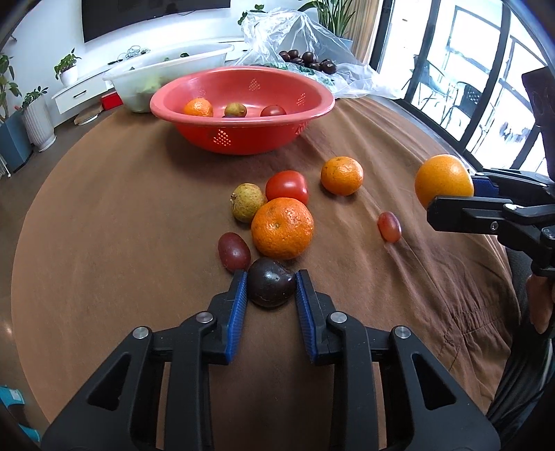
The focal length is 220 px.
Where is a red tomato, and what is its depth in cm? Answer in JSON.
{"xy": [288, 184], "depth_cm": 14.9}
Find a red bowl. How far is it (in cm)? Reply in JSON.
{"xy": [253, 86], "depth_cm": 26.3}
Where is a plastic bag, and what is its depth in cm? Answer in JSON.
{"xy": [315, 40], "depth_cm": 32.3}
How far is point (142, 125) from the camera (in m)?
0.243
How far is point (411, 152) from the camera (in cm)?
23.6
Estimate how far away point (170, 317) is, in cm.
11.1
